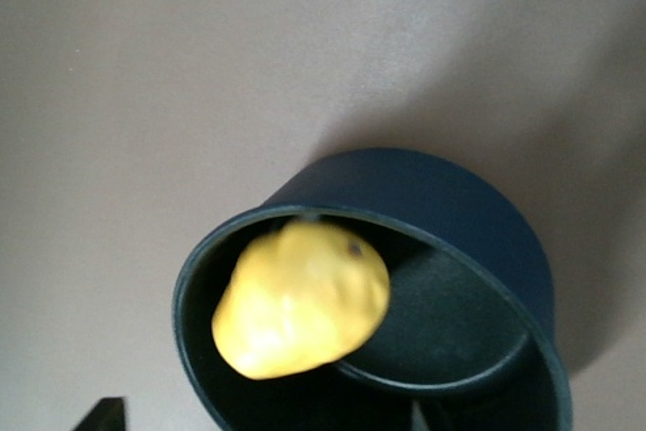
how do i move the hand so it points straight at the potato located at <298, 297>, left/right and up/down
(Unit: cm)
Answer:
Right 0.7 centimetres, up 2.5 centimetres.
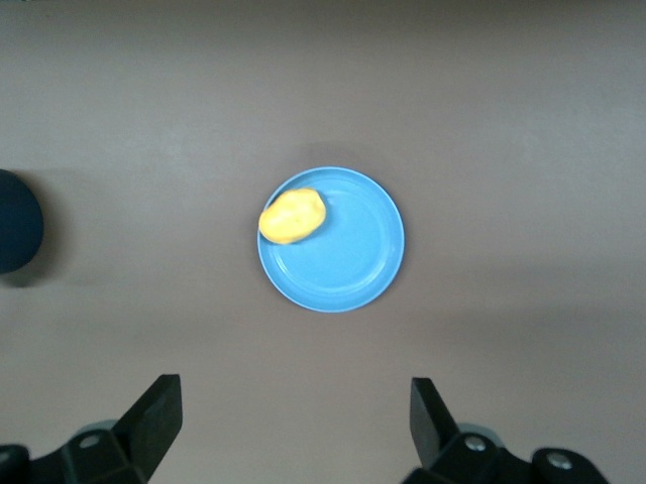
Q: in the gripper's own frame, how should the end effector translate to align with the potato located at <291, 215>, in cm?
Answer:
Left 3.0 centimetres, up 5.5 centimetres.
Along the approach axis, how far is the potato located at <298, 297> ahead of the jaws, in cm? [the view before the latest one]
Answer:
5.1 centimetres.
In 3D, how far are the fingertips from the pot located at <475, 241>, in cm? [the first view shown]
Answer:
9.0 centimetres.
